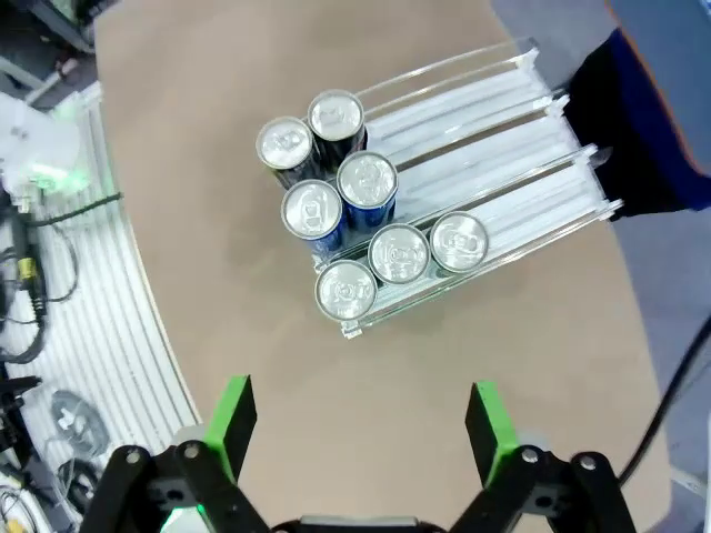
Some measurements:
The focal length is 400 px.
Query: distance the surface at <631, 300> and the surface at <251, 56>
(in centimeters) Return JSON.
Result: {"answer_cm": 62.0}
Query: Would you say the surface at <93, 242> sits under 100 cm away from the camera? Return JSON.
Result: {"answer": true}
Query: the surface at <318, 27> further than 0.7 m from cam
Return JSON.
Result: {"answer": false}
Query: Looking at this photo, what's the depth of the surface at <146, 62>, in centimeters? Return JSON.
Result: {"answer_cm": 49.8}
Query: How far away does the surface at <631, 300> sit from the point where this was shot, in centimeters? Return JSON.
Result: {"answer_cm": 44.9}
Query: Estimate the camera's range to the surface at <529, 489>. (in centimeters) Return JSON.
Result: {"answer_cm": 8.1}
